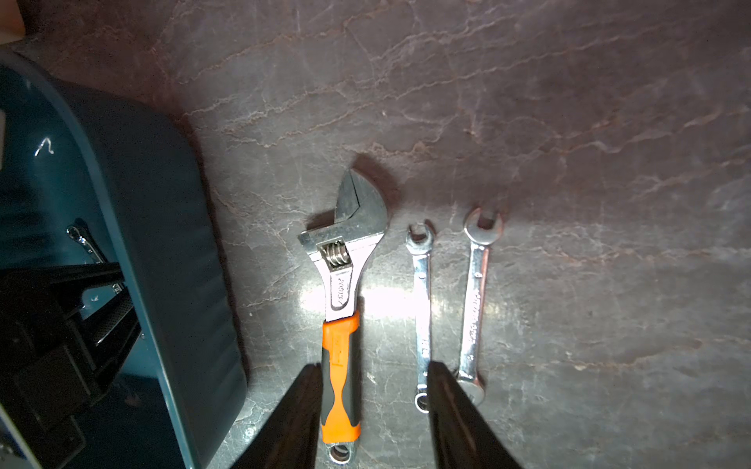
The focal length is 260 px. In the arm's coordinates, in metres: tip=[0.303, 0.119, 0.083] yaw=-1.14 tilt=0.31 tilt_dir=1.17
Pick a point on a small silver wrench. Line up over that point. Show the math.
Small silver wrench: at (483, 237)
Where the gripper would land: (398, 289)
Error right in the image ≈ 0.046 m
Error up in the image ≈ 0.035 m
Image right, in the arm's axes = (cos(yaw), sin(yaw)) = (cos(-1.14), sin(-1.14)) = (0.418, -0.909)
Image up, in the arm's axes = (-sin(yaw), cos(yaw)) = (0.909, 0.418)
Move = error right · image right + error up · image up = 0.046 · (0.418, -0.909) + 0.035 · (0.909, 0.418) = (0.051, -0.027) m
New position = tip + move = (0.303, 0.119) + (0.051, -0.027) = (0.354, 0.092) m
Distance to move = √(0.051² + (-0.027)²) = 0.058 m
Already lined up (within 0.02 m)? 0.058 ≥ 0.02, so no
